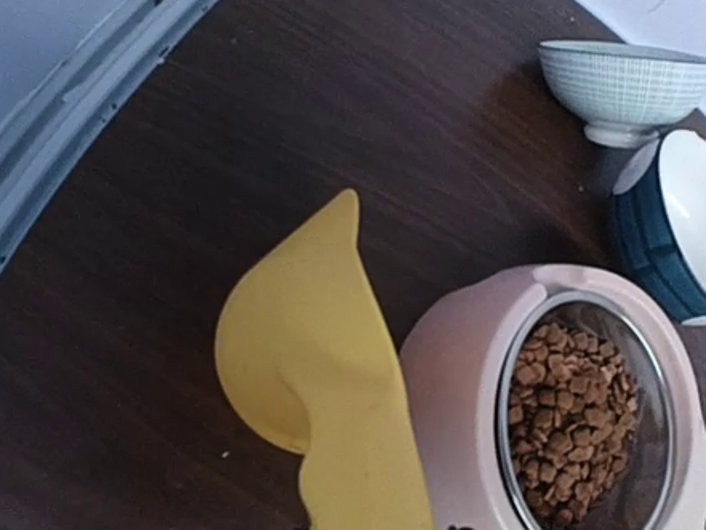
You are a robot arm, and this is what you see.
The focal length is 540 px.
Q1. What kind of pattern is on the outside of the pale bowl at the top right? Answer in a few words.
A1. A fine grid of lines

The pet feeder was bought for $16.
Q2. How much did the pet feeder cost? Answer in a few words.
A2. $16

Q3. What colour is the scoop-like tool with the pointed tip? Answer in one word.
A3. Yellow

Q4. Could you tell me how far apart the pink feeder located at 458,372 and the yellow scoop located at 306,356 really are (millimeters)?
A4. 92 mm

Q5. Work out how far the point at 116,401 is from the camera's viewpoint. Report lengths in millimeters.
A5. 186 mm

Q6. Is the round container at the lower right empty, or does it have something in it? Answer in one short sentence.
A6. It has dry kibble in it.

